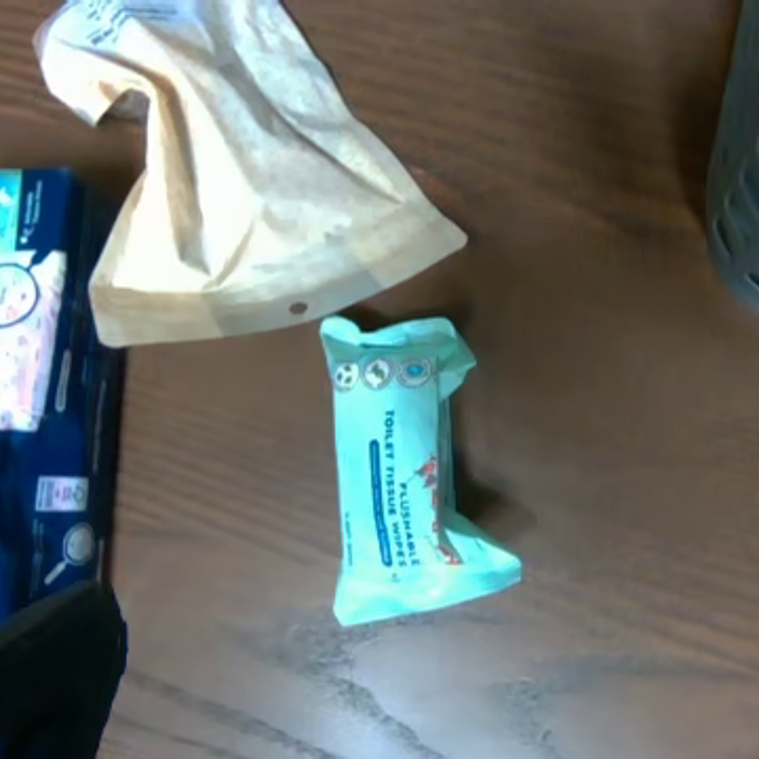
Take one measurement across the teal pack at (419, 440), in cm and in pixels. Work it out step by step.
Physical span ~ 11.7 cm
Opposite edges: (413, 321), (428, 609)
Apparent span = sqrt((428 - 413)**2 + (609 - 321)**2) = 288 px
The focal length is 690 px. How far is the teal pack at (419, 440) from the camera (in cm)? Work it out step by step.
Distance from the camera = focal length * physical span / apparent span = 690 * 11.7 / 288 = 28.0 cm
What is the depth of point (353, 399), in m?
0.276
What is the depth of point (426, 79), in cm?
33.9
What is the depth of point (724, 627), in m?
0.293
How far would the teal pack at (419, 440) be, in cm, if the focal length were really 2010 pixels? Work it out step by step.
Distance from the camera = focal length * physical span / apparent span = 2010 * 11.7 / 288 = 81.7 cm
